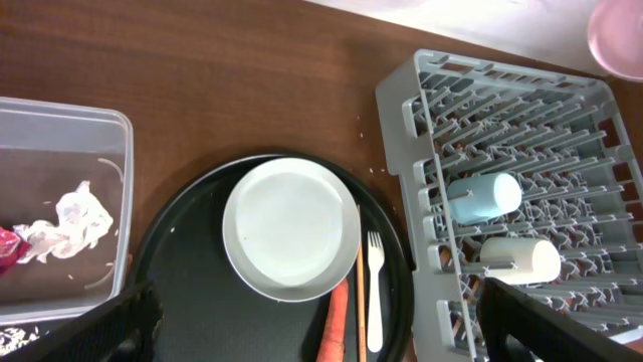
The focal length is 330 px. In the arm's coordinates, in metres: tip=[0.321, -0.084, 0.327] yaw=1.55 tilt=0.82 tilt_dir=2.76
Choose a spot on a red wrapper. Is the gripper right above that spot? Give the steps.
Red wrapper: at (14, 246)
Where the gripper would land: (222, 285)
Gap right in the picture ≈ -0.204 m
Gap up in the picture ≈ 0.035 m
Picture right, in the arm's axes = (cos(yaw), sin(yaw)) = (cos(1.55), sin(1.55)) = (0.021, 1.000)
Picture up, in the arm's axes = (-sin(yaw), cos(yaw)) = (-1.000, 0.021)
Move = gap right × picture right + gap up × picture up = -0.204 × (0.021, 1.000) + 0.035 × (-1.000, 0.021) = (-0.039, -0.203) m
Goal = tip + move = (0.321, -0.084) + (-0.039, -0.203) = (0.282, -0.287) m
Distance to move = √((-0.039)² + (-0.203)²) = 0.207 m
Lined up (within 0.02 m)? 0.207 ≥ 0.02, so no
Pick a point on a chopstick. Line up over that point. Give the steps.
Chopstick: at (360, 257)
Where the gripper would land: (222, 285)
Gap right in the picture ≈ 0.184 m
Gap up in the picture ≈ 0.039 m
Picture right, in the arm's axes = (cos(yaw), sin(yaw)) = (cos(1.55), sin(1.55)) = (0.021, 1.000)
Picture up, in the arm's axes = (-sin(yaw), cos(yaw)) = (-1.000, 0.021)
Move = gap right × picture right + gap up × picture up = 0.184 × (0.021, 1.000) + 0.039 × (-1.000, 0.021) = (-0.035, 0.185) m
Goal = tip + move = (0.321, -0.084) + (-0.035, 0.185) = (0.286, 0.101) m
Distance to move = √((-0.035)² + 0.185²) = 0.188 m
Lined up before moving (within 0.02 m)? 0.188 ≥ 0.02, so no
